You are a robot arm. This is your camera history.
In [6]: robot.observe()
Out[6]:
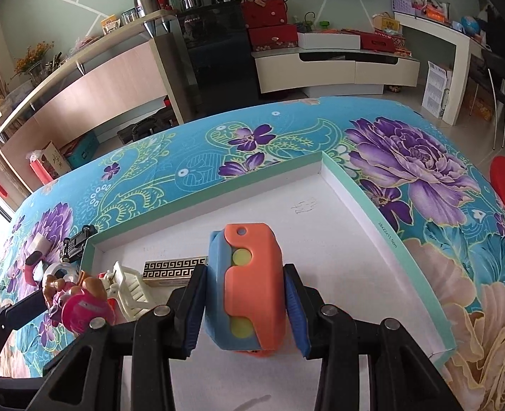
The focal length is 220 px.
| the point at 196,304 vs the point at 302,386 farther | point at 302,386 |
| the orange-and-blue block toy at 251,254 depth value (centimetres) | 11.3 |
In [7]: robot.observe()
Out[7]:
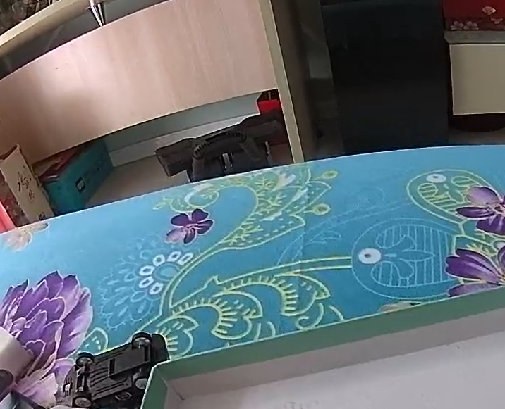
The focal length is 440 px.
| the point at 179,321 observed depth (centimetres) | 28.0 |
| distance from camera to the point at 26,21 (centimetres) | 91.0 |
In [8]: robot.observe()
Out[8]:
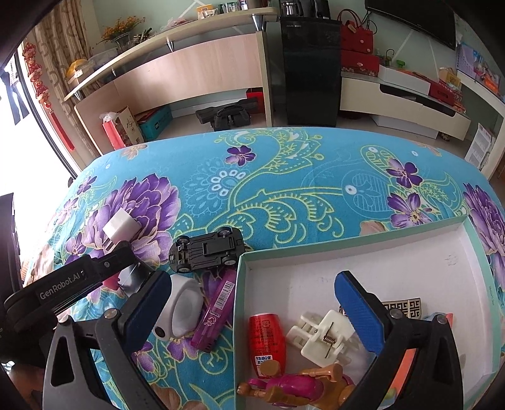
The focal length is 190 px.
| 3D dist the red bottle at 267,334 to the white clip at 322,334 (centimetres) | 4.2 |
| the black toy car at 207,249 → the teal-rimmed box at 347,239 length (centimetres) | 12.4 |
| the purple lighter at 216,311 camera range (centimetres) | 14.9 |
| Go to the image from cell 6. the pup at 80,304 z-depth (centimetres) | 9.0 |
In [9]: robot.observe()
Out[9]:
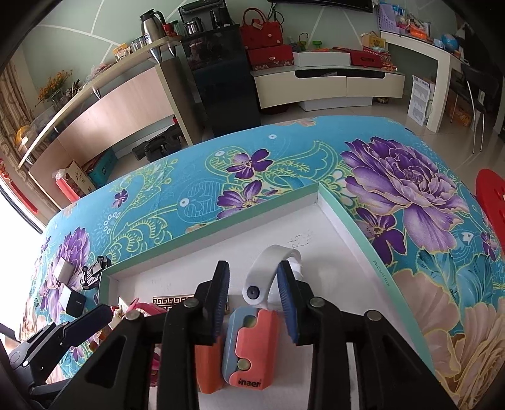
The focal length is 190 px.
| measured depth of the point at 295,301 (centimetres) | 7.9 |
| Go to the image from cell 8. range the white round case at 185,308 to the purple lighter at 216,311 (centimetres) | 2.9 |
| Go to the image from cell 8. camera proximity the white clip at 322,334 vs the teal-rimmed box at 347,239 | white clip |
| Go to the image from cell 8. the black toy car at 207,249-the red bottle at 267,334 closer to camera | red bottle |
